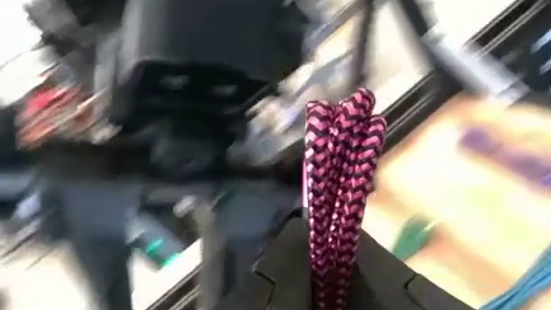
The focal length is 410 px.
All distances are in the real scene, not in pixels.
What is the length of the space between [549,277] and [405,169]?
0.854 feet

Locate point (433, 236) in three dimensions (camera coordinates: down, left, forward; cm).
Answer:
(9.2, -17.7, 45.3)

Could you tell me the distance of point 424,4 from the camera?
22.90 inches

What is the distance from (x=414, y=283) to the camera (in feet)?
0.226

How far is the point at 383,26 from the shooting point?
59.1 cm

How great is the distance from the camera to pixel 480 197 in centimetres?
45.3

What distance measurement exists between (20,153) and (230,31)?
0.275 ft

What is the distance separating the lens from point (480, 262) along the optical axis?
392mm

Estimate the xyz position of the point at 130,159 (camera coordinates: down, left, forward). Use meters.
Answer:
(0.002, 0.056, 0.161)

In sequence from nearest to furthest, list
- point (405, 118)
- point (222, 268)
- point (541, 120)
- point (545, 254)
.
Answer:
1. point (222, 268)
2. point (545, 254)
3. point (541, 120)
4. point (405, 118)

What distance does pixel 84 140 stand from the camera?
0.155 meters

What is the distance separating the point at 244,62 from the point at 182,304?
1.912ft

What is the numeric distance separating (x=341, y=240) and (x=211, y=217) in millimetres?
106

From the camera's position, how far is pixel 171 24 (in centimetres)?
12.6

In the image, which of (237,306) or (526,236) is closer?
(237,306)

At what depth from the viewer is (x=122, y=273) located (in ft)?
0.491

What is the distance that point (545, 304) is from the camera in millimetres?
325

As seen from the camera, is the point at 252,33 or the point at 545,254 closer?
the point at 252,33

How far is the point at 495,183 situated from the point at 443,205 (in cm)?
6.2

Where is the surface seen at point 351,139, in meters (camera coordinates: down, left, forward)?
(-0.003, -0.015, 0.080)

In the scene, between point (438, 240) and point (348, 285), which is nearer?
point (348, 285)

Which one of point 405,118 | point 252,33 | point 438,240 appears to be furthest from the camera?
point 405,118

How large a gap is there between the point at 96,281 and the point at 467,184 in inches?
17.50
